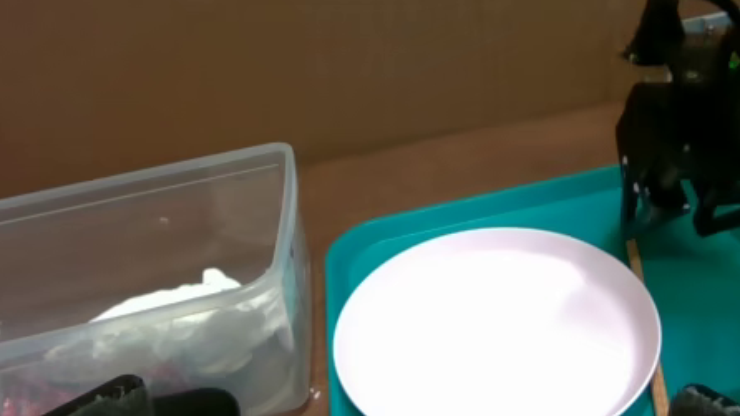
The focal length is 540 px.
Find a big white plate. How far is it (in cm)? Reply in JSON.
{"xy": [498, 335], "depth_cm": 32.9}
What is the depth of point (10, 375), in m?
0.25
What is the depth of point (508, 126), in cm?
61.6
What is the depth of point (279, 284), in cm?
25.8
